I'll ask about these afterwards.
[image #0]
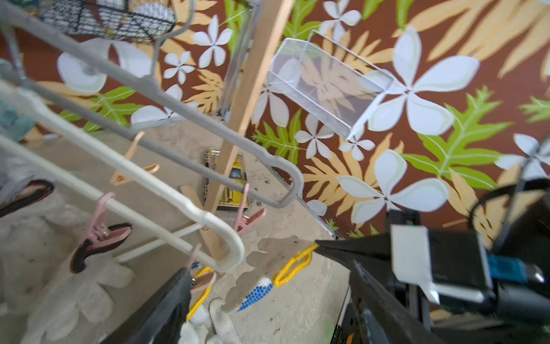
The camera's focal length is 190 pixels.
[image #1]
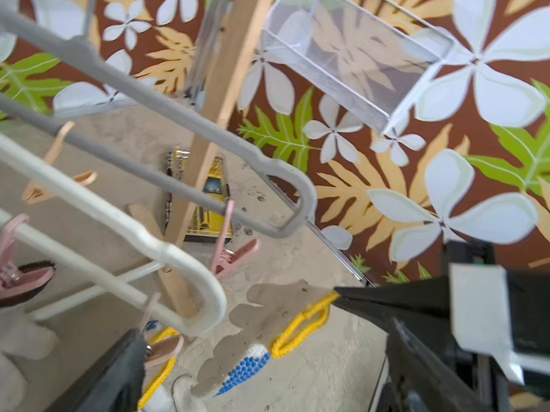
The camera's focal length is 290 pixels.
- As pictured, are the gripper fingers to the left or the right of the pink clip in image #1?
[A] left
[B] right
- B
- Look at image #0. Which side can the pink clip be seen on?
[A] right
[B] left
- B
